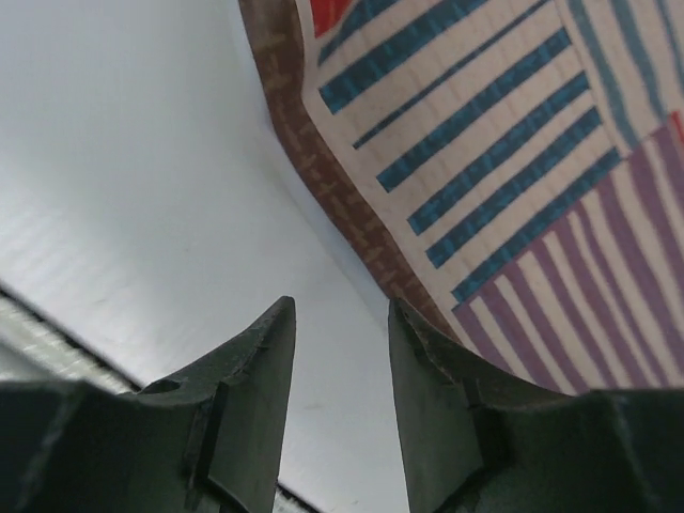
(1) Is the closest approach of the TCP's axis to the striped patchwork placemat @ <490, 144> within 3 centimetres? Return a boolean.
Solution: false
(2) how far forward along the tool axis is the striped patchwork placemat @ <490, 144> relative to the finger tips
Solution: 8.4 centimetres
